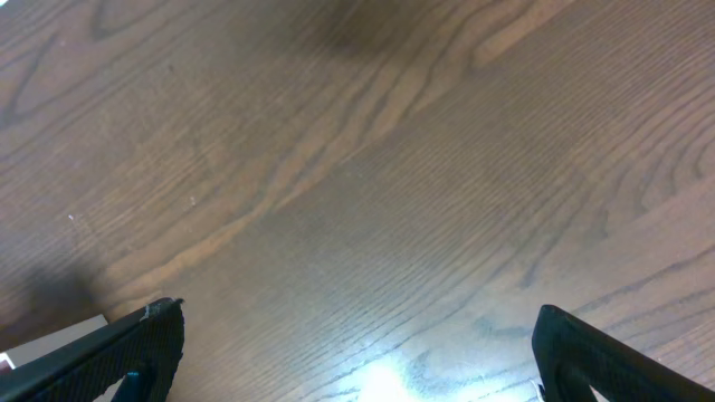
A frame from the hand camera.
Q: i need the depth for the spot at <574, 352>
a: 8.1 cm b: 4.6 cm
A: a
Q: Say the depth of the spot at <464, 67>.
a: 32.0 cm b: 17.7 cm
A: a
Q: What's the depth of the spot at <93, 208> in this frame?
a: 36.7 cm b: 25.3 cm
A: a
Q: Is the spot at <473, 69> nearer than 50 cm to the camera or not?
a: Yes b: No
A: a
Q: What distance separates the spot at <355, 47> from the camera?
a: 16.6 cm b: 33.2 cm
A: b
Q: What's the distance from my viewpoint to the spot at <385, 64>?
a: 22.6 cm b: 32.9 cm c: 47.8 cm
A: b
